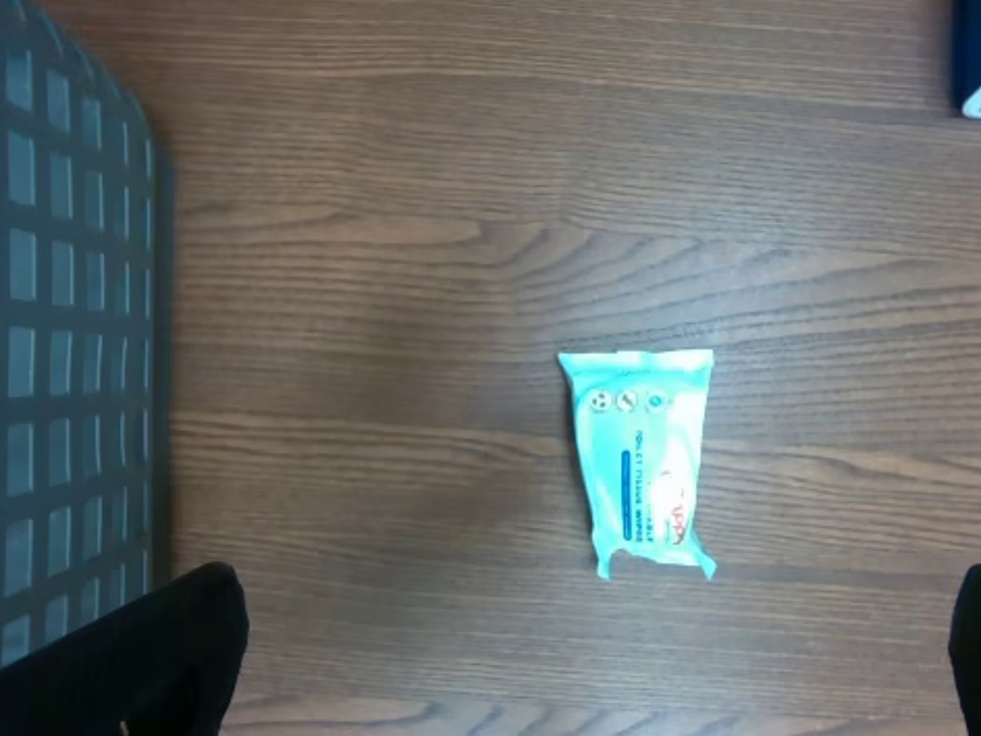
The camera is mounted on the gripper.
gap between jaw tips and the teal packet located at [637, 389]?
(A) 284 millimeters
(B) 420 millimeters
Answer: A
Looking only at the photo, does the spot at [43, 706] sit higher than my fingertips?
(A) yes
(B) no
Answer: B
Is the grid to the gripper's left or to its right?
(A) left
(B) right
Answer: A
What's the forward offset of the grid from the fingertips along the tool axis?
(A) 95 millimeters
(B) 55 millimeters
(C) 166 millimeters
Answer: C
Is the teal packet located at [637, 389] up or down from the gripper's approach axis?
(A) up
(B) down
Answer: B
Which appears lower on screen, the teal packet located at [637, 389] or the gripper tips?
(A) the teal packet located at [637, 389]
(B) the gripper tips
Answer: B
